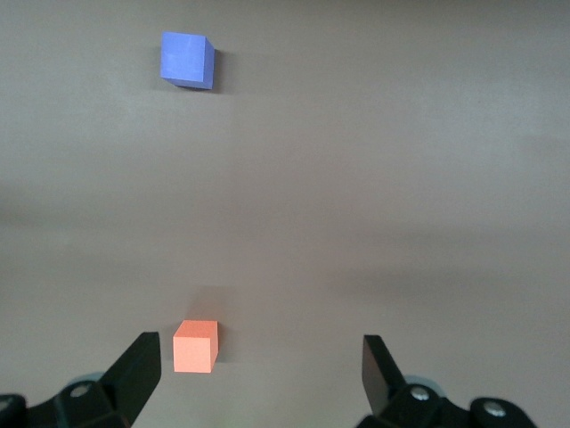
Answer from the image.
Hey, can you tell me if the orange block at (196, 346) is narrower than 0.14 meters?
yes

Is the purple block at (188, 60) down or up from the orange block at (196, 346) as it appears in the image?
up

